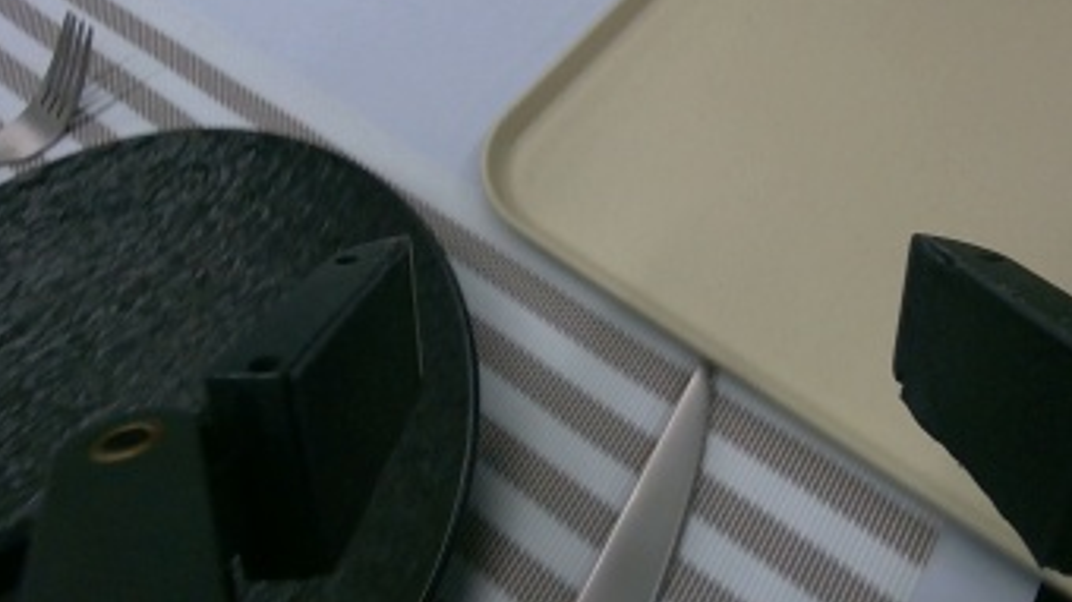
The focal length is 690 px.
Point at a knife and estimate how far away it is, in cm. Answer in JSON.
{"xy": [625, 578], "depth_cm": 18.5}
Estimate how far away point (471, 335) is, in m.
0.205
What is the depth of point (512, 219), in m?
0.232
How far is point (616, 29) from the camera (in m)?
0.280
